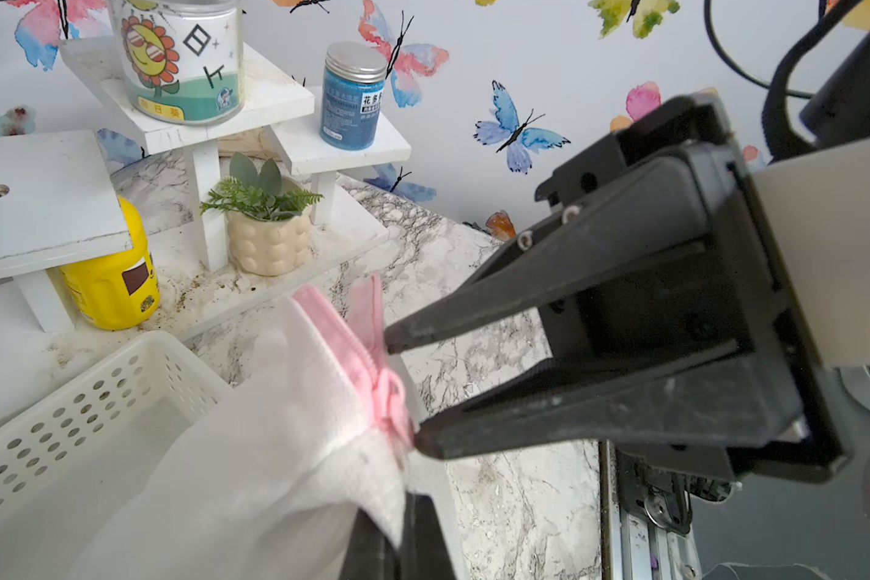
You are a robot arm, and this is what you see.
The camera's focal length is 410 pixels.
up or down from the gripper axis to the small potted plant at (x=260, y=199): Down.
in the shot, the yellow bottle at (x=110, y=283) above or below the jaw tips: Above.
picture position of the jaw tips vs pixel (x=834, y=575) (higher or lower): Higher.
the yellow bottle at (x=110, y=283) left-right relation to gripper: Left.
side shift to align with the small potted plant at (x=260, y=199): Left: 13.8cm.
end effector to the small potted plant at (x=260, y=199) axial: 36.4cm.
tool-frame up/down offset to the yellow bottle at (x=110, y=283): Down: 8.0cm.
